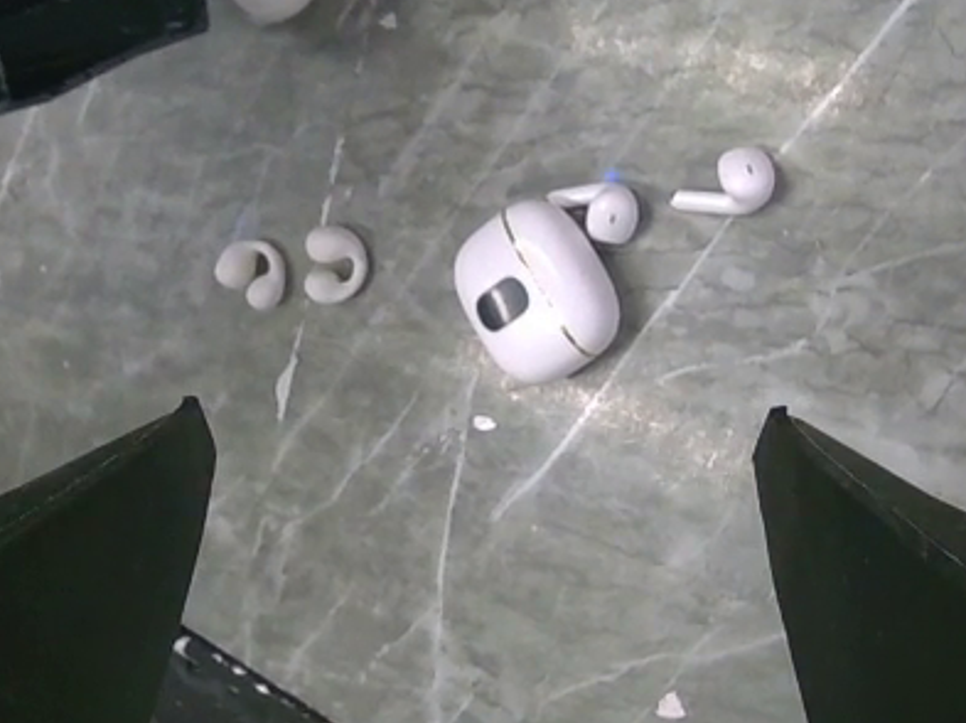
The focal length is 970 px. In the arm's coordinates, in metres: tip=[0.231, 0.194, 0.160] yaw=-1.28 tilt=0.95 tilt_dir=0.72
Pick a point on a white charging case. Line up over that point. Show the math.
White charging case: pixel (537, 293)
Going straight down, the gripper lands at: (764, 359)
Gap right in the picture: about -0.061 m
Gap up in the picture: about 0.019 m
Picture right, in the arm's axes = (cos(yaw), sin(yaw)) = (cos(-1.28), sin(-1.28)) = (0.287, -0.958)
Picture up, in the arm's axes = (-sin(yaw), cos(yaw)) = (0.958, 0.287)
Move = gap right * picture right + gap up * picture up = -0.061 * (0.287, -0.958) + 0.019 * (0.958, 0.287) = (0.001, 0.064) m
Target = tip + move = (0.231, 0.194) + (0.001, 0.064) = (0.232, 0.258) m
Length of the move = sqrt(0.001^2 + 0.064^2) = 0.064 m
Lined up to begin with (within 0.02 m)? 0.064 >= 0.02, so no
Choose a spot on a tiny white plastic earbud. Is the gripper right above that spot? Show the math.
Tiny white plastic earbud: pixel (330, 244)
Going straight down, the gripper lands at: (764, 359)
Gap right in the picture: about -0.149 m
Gap up in the picture: about 0.035 m
Picture right, in the arm's axes = (cos(yaw), sin(yaw)) = (cos(-1.28), sin(-1.28)) = (0.287, -0.958)
Picture up, in the arm's axes = (-sin(yaw), cos(yaw)) = (0.958, 0.287)
Move = gap right * picture right + gap up * picture up = -0.149 * (0.287, -0.958) + 0.035 * (0.958, 0.287) = (-0.009, 0.153) m
Target = tip + move = (0.231, 0.194) + (-0.009, 0.153) = (0.222, 0.347) m
Length of the move = sqrt((-0.009)^2 + 0.153^2) = 0.153 m
Lined up (within 0.02 m)? 0.153 >= 0.02, so no
